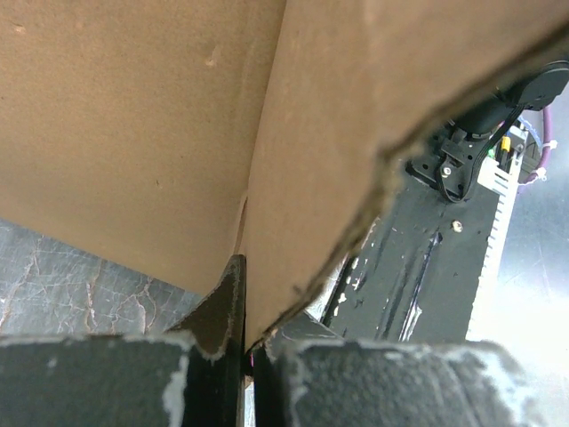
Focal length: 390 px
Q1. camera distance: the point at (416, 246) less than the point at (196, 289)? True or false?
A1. False.

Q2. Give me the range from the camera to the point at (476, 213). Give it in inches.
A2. It's roughly 15.3 in from the lens.

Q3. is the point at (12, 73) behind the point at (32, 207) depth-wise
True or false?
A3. False.

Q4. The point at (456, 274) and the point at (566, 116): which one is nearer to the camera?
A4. Pretty sure it's the point at (456, 274).

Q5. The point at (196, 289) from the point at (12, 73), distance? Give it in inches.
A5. I'd say 7.3 in.

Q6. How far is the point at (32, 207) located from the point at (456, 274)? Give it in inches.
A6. Looks like 13.5 in.

